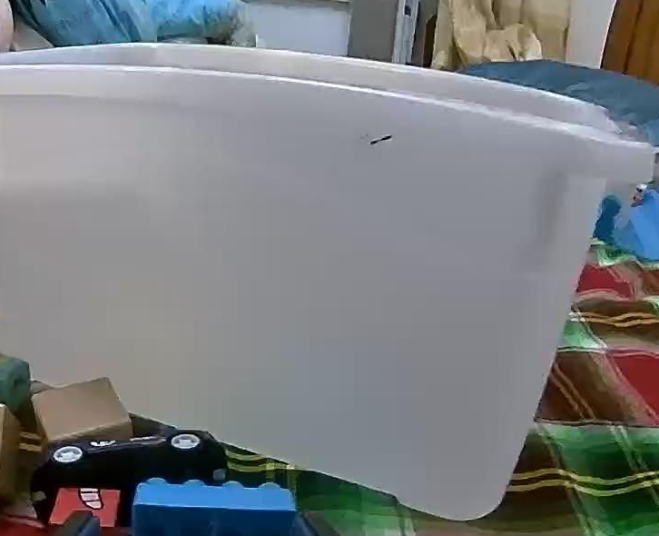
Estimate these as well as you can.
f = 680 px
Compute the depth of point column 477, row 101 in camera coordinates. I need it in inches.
13.1
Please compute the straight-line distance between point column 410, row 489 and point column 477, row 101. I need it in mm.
196
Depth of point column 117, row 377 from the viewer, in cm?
25.3
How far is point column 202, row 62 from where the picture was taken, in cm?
37.0
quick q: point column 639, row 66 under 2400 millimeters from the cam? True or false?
True
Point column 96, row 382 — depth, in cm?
23.3
